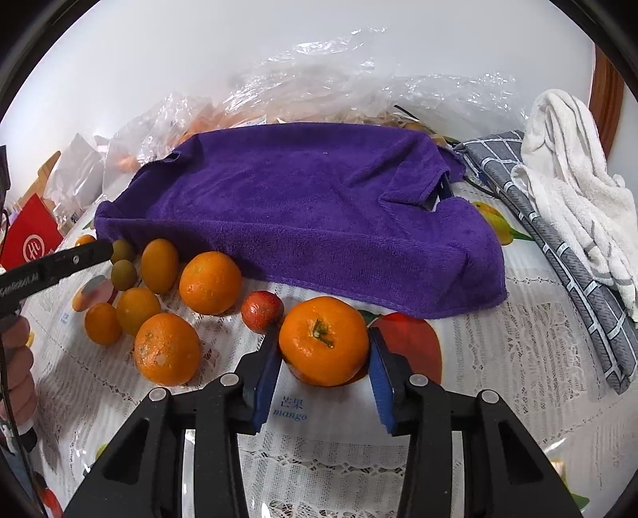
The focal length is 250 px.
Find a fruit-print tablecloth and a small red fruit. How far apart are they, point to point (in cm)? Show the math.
Fruit-print tablecloth: at (499, 359), depth: about 11.1 cm
Small red fruit: at (261, 305), depth: about 12.5 cm
Difference in the image plane: about 13.9 cm
Depth difference = 12.5 - 11.1 = 1.4 cm
Total distance = sqrt(difference in the image plane^2 + depth difference^2) = sqrt(13.9^2 + 1.4^2) = 14.0 cm
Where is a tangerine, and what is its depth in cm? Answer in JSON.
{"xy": [324, 341], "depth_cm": 9.6}
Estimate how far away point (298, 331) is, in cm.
9.9
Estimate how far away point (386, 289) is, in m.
0.135
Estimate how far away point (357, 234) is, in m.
0.128
